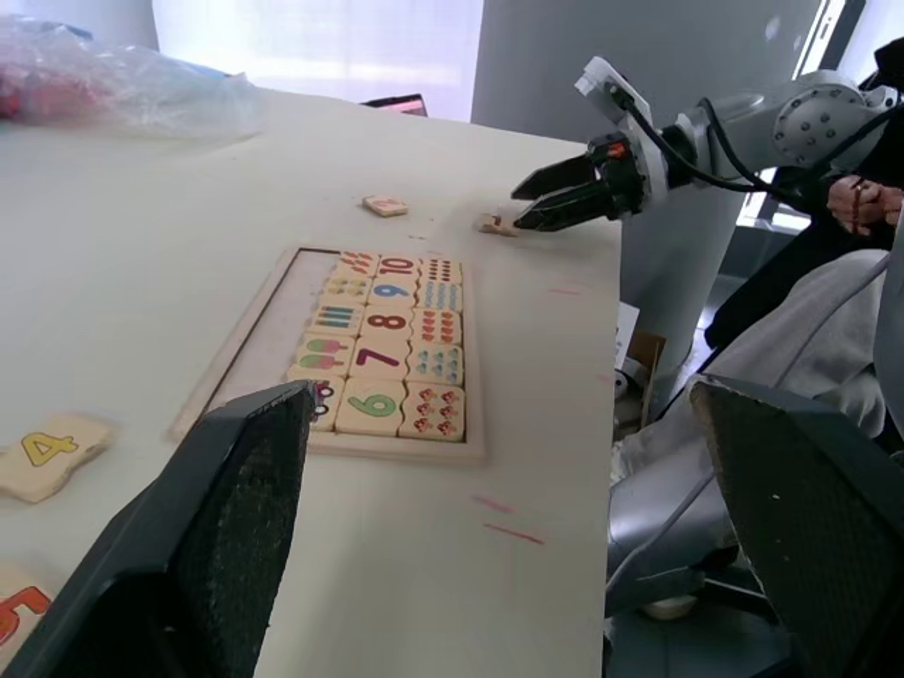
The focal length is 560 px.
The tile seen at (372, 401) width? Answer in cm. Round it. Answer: 3 cm.
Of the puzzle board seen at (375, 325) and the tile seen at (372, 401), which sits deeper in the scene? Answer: The puzzle board.
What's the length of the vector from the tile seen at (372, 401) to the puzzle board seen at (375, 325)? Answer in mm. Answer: 67 mm.
